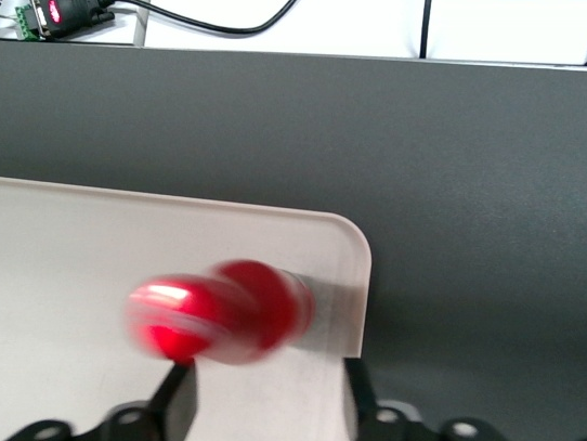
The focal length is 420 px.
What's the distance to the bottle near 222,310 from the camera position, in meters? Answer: 0.139
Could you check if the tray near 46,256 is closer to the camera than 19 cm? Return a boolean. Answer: False
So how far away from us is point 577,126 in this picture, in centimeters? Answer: 29.9
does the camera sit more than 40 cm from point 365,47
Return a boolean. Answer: False
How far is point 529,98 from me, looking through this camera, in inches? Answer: 12.0
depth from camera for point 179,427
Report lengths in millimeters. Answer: 124
